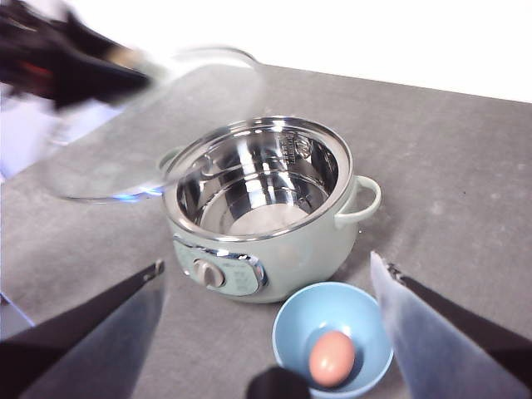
**Question:** whats the distance to the steamer from the gripper fingers
**Answer:** I estimate 43.2cm.

**Question:** Give the horizontal offset in the image from the fingertips to the bowl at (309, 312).
**Answer:** Looks like 4.2cm right.

**Question:** Is the egg rightward of where the gripper currently is?
**Answer:** yes

**Question:** How far forward along the approach axis does the bowl sit relative to the gripper's fingertips?
**Answer:** Approx. 23.0cm.

**Question:** Along the direction of approach, how far does the egg lie ahead of the tips?
**Answer:** 17.7cm forward.

